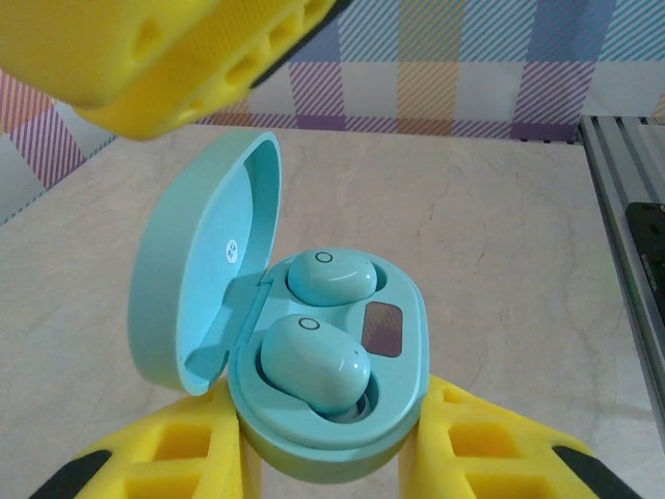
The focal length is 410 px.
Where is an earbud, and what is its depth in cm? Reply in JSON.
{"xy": [326, 278], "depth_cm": 9.2}
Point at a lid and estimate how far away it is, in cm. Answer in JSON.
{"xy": [202, 212], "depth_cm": 6.2}
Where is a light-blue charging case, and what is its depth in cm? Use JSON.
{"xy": [206, 300], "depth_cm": 8.6}
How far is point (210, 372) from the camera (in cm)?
7.7
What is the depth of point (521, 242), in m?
0.407
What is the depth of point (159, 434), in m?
0.067
